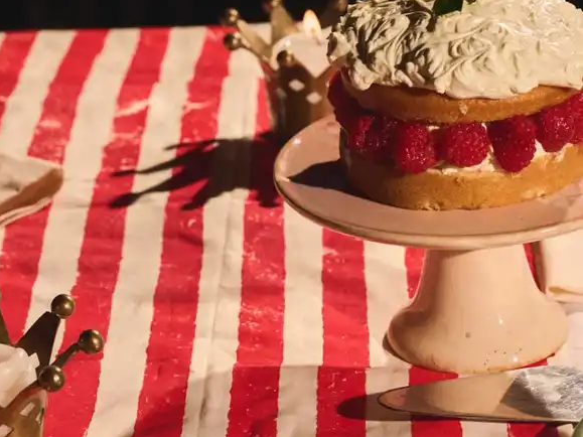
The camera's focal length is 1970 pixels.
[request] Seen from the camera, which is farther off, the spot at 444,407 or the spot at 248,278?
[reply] the spot at 248,278
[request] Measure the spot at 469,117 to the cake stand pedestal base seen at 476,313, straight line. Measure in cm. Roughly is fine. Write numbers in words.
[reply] twelve centimetres
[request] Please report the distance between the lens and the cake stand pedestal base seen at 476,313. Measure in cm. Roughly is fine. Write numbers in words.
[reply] one hundred twelve centimetres
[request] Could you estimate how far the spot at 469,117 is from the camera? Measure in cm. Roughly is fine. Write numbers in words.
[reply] one hundred eight centimetres
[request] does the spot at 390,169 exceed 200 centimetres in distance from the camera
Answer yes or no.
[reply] no
